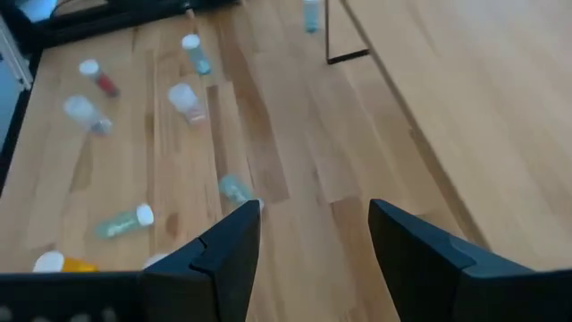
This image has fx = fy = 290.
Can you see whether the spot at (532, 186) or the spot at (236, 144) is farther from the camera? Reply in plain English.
The more distant is the spot at (236, 144).

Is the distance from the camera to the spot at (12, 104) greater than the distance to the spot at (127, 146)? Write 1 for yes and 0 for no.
1

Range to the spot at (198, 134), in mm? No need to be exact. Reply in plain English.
428 millimeters, roughly.

